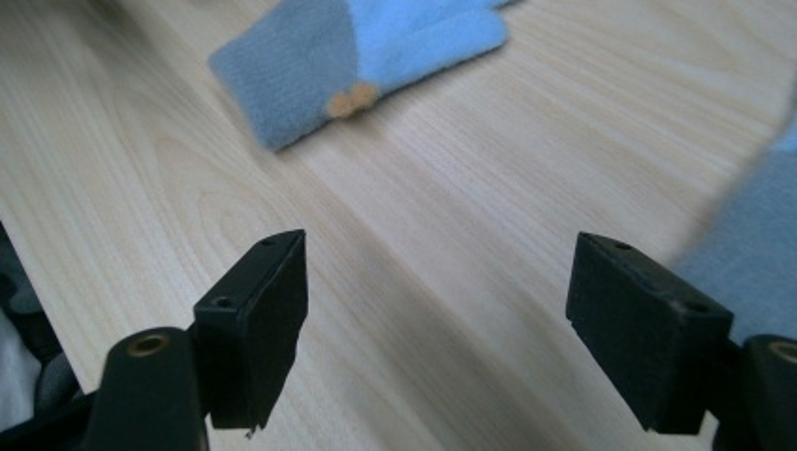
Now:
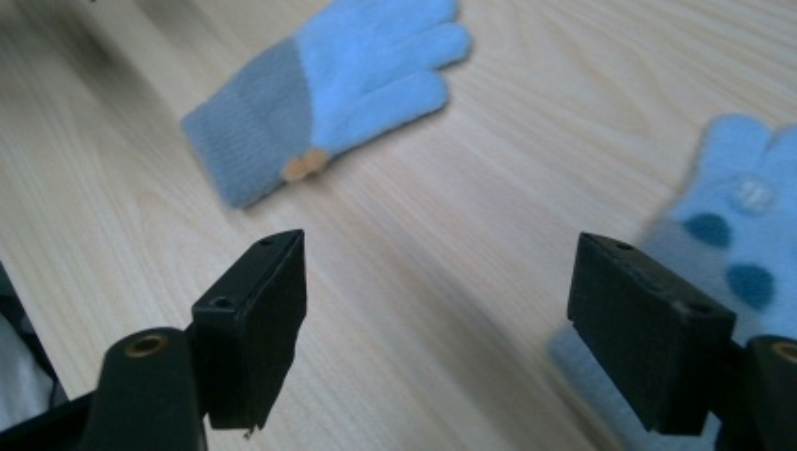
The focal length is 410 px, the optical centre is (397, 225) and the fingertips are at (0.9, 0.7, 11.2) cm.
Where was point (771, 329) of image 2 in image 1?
out of view
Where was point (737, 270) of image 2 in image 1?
out of view
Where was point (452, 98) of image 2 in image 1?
[510, 38]
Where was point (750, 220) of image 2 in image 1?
out of view
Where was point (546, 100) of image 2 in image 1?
[616, 39]
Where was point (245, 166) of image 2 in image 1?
[283, 100]
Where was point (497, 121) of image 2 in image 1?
[562, 60]
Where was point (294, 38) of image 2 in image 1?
out of view
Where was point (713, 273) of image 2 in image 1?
out of view
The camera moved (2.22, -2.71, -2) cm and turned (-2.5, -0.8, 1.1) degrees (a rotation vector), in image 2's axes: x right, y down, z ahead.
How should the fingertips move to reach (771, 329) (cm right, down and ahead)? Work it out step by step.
Same point in image 1: out of view, so can't triangulate
Estimated depth: about 12.1 cm
Right of the camera = (x - centre x) * depth / focal length = (771 - 397) * 12.1 / 410 = 11.0 cm
Down from the camera = (y - centre y) * depth / focal length = (329 - 225) * 12.1 / 410 = 3.1 cm
From the fingertips = (right, down, depth) - fingertips = (11.0, 3.1, 12.1) - (0.9, 0.7, 11.2) = (10.1, 2.4, 0.9) cm
Between the fingers? no
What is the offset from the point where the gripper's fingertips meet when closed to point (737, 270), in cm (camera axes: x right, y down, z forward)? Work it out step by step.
Same point in image 1: out of view, so can't triangulate
Estimated depth: about 12.7 cm
Right of the camera = (x - centre x) * depth / focal length = (737 - 397) * 12.7 / 410 = 10.5 cm
Down from the camera = (y - centre y) * depth / focal length = (270 - 225) * 12.7 / 410 = 1.4 cm
From the fingertips = (right, down, depth) - fingertips = (10.5, 1.4, 12.7) - (0.9, 0.7, 11.2) = (9.6, 0.7, 1.5) cm
Between the fingers? no
